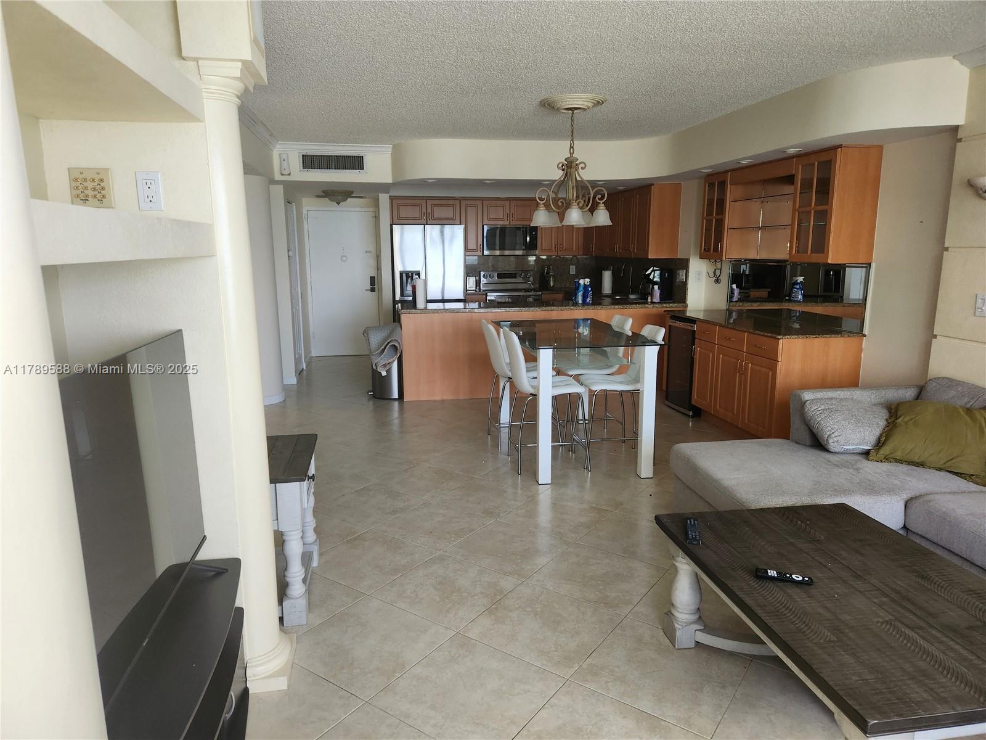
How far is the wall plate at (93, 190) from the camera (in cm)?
194.0
